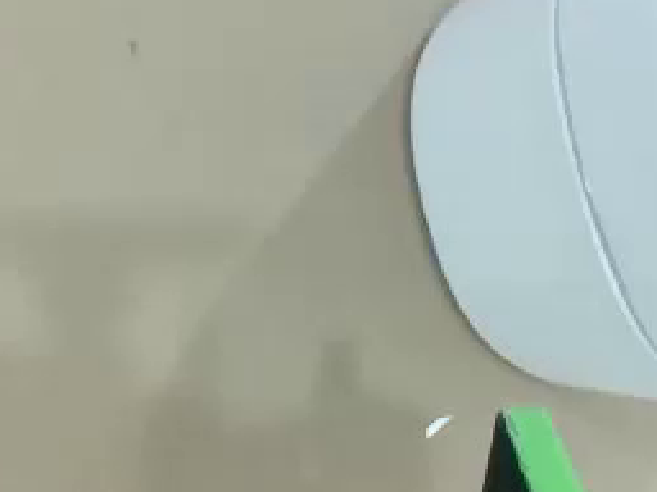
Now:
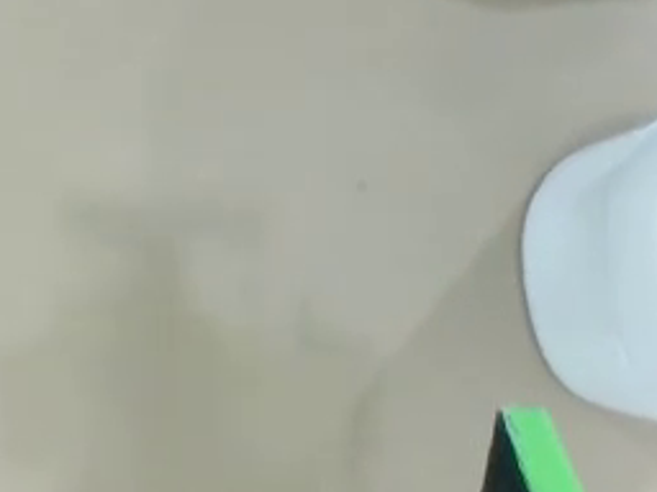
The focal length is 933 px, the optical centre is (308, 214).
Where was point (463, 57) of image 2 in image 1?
out of view
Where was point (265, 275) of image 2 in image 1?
out of view
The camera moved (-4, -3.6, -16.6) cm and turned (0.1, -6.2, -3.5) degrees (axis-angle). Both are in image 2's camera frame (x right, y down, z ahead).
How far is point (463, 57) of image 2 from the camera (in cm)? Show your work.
Match in image 1: out of view, so can't triangulate
Estimated depth ~ 43.2 cm
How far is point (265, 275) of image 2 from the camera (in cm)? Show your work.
Match in image 1: out of view, so can't triangulate
Estimated depth ~ 41.2 cm
